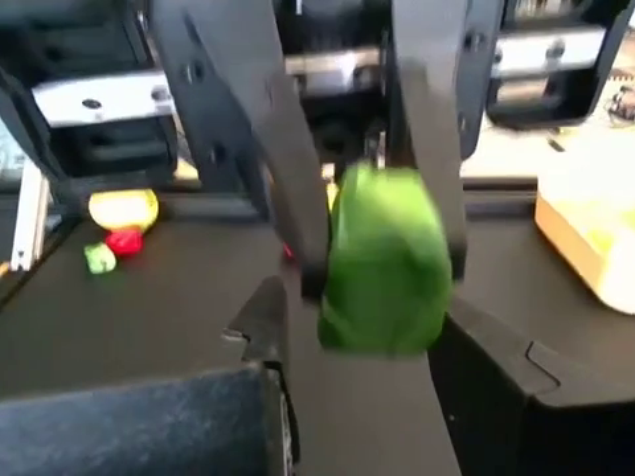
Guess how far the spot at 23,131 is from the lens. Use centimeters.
12.4
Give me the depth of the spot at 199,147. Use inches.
5.1
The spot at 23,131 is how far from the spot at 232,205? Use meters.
0.417
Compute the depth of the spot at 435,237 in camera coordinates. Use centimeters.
7.8
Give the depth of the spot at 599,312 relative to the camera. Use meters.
0.386
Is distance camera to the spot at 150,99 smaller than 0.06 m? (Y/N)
N
